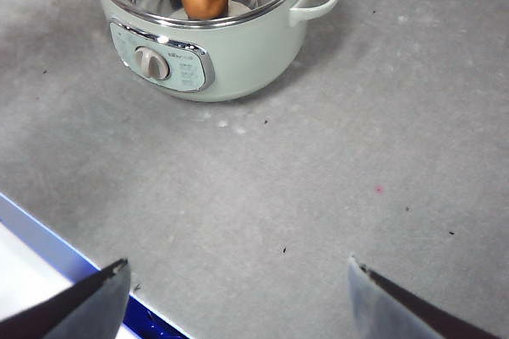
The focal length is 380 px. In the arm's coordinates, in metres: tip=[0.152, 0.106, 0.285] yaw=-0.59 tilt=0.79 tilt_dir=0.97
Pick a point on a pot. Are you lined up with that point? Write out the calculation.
Pot: at (222, 69)
Spot straight below the gripper: (237, 330)
Error right in the image ≈ -0.023 m
Error up in the image ≈ 0.260 m
Image right, in the arm's axes = (cos(yaw), sin(yaw)) = (cos(-0.59), sin(-0.59)) = (0.831, -0.556)
Image up, in the arm's axes = (-sin(yaw), cos(yaw)) = (0.556, 0.831)
Move = error right × image right + error up × image up = -0.023 × (0.831, -0.556) + 0.260 × (0.556, 0.831) = (0.125, 0.229) m
Target = tip + move = (0.152, 0.106) + (0.125, 0.229) = (0.277, 0.335) m
Length of the move = √(0.125² + 0.229²) = 0.261 m
Lined up (within 0.02 m)? 0.261 ≥ 0.02, so no
